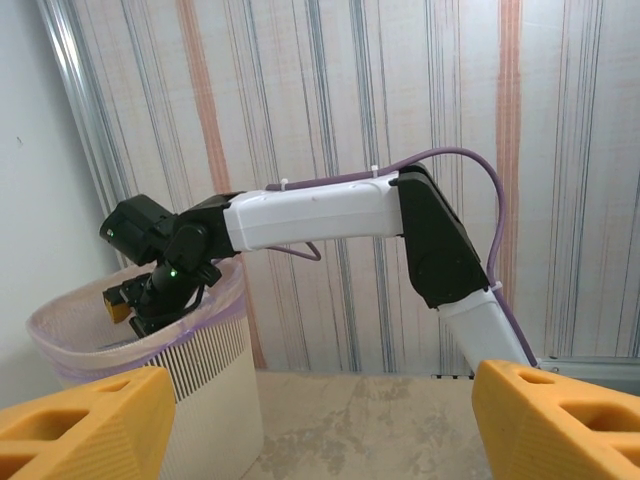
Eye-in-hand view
Question: Which sits in front relative to the camera, the spot at pixel (451, 84) or the spot at pixel (183, 400)?
Answer: The spot at pixel (183, 400).

Question: Camera distance of the spot at pixel (562, 254)? A rough figure will do.
Answer: 27 inches.

Question: What depth does the camera see the spot at pixel (557, 315) at? A rough figure will do.
Answer: 28 inches.

Question: In the actual world, the spot at pixel (229, 265) is how far from the spot at pixel (451, 84)? A rough figure will do.
Answer: 18 inches.

